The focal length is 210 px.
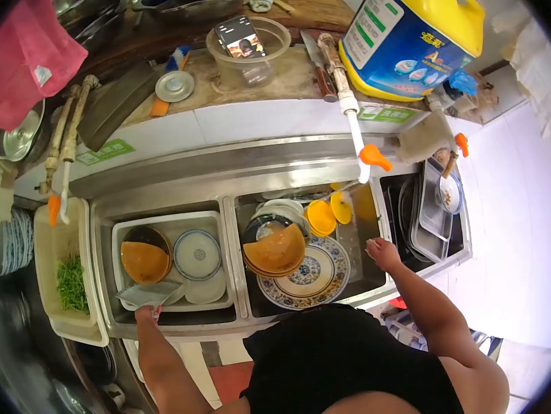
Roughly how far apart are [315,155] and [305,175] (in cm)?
7.7

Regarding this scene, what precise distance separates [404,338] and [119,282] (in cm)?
167.2

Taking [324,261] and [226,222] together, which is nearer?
[226,222]

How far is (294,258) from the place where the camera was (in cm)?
79.4

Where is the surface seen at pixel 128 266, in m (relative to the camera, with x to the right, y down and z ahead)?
(-0.569, 0.232, 0.656)

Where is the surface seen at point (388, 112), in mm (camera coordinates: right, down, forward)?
(313, -258, 481)

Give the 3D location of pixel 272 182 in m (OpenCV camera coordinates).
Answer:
(-0.009, -0.081, 0.703)

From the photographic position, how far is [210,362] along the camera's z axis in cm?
113.6

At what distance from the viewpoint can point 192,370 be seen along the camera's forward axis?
1.125 metres

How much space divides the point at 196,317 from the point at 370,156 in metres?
0.762

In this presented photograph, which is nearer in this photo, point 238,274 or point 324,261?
point 238,274

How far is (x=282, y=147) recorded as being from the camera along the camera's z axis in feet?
1.991

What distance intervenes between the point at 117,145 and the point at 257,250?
24.47 inches

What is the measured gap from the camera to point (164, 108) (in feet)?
1.189

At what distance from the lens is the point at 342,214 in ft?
2.863

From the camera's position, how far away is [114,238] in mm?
657

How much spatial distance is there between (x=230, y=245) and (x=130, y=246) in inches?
16.59

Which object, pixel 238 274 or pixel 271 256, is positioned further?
pixel 271 256

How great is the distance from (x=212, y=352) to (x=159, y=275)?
866 mm

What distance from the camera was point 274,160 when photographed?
65.5 cm

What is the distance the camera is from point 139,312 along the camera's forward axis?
494 millimetres
